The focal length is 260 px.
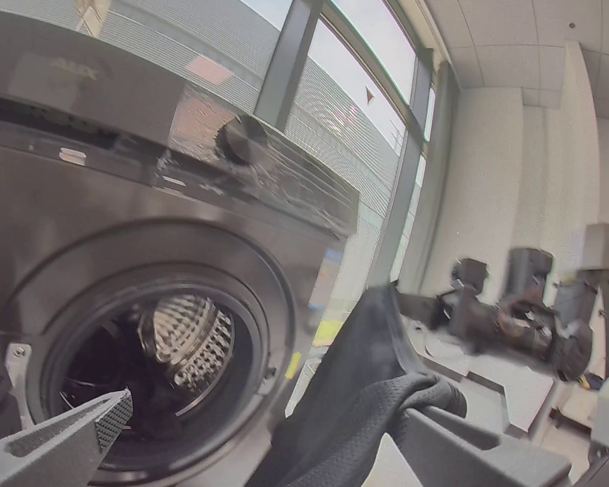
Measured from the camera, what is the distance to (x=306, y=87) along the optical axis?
1.220 m

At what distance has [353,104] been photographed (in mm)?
1552

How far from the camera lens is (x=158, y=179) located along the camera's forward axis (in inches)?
8.49

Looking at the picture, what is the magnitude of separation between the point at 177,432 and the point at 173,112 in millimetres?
480

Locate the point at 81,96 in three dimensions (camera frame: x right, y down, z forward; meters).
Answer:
(-0.174, -0.128, 0.143)

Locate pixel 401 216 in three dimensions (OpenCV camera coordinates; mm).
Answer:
(820, -226, 2155)

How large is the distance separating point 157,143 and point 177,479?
537mm

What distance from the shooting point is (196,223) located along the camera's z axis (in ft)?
0.852

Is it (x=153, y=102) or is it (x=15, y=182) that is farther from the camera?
(x=153, y=102)

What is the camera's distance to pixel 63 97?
0.132 metres

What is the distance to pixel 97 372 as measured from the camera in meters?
0.410

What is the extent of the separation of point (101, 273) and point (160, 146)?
13.6 cm

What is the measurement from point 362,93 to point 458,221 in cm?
140.8

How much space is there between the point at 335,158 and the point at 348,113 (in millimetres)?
321

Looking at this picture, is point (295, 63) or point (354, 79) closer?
point (295, 63)

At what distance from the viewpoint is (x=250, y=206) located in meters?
0.305

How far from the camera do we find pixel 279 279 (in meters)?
0.379

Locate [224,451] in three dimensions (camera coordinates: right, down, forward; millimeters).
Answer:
(-134, 397, 379)

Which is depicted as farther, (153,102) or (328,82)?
(328,82)

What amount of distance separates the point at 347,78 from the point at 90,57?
5.383 feet

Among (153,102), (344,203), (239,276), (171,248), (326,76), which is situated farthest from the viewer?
(326,76)

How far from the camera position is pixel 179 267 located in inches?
10.32

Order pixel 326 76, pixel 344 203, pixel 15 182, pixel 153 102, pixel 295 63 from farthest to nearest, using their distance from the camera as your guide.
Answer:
pixel 326 76 → pixel 295 63 → pixel 344 203 → pixel 153 102 → pixel 15 182
